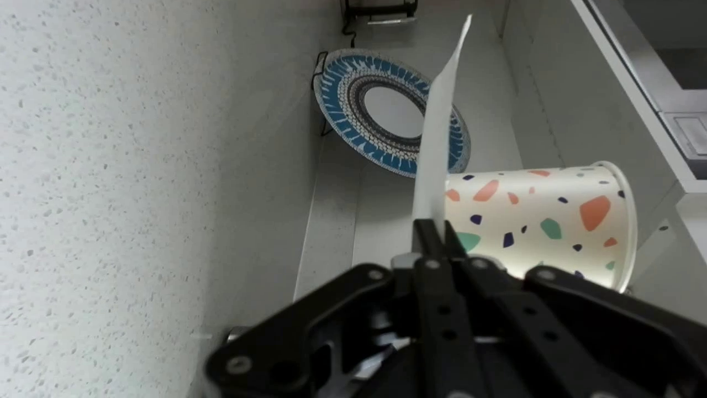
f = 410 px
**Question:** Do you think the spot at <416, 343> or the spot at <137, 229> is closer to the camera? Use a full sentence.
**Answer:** In the comparison between the spot at <416, 343> and the spot at <137, 229>, the closer to the camera is the spot at <416, 343>.

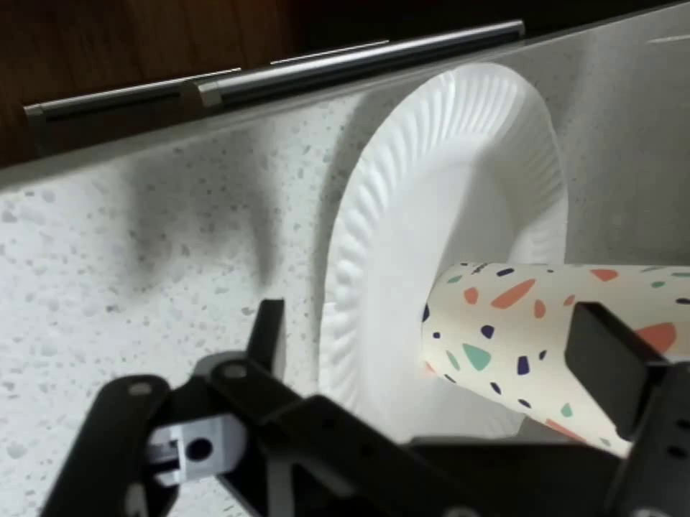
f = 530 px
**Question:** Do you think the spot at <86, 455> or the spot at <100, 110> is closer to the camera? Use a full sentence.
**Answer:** In the comparison between the spot at <86, 455> and the spot at <100, 110>, the closer to the camera is the spot at <86, 455>.

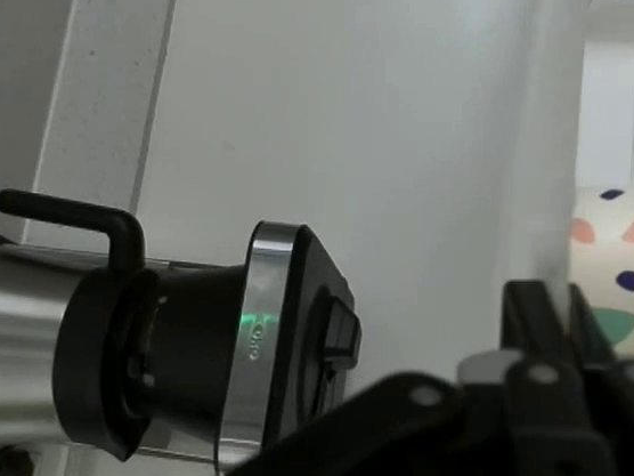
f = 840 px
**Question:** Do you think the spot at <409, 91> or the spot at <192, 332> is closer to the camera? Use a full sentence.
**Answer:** In the comparison between the spot at <409, 91> and the spot at <192, 332>, the closer to the camera is the spot at <192, 332>.

